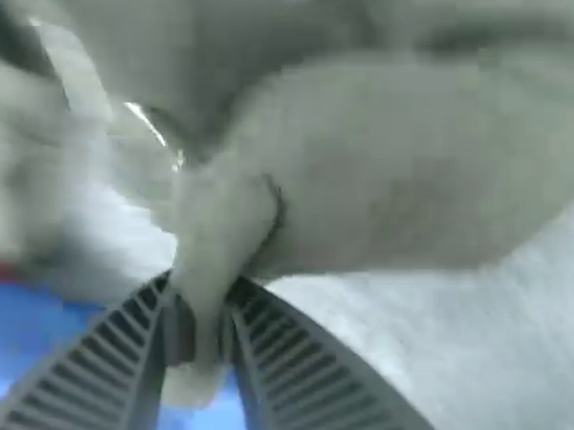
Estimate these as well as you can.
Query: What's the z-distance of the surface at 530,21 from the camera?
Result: The camera is separated from the surface at 530,21 by 0.163 metres.
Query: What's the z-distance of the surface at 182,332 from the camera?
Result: The camera is separated from the surface at 182,332 by 0.118 metres.
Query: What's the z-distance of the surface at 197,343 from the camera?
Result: The camera is separated from the surface at 197,343 by 0.123 metres.
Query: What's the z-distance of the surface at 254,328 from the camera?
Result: The camera is separated from the surface at 254,328 by 0.113 metres.
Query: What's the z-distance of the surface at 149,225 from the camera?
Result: The camera is separated from the surface at 149,225 by 0.209 metres.
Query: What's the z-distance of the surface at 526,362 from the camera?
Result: The camera is separated from the surface at 526,362 by 0.204 metres.
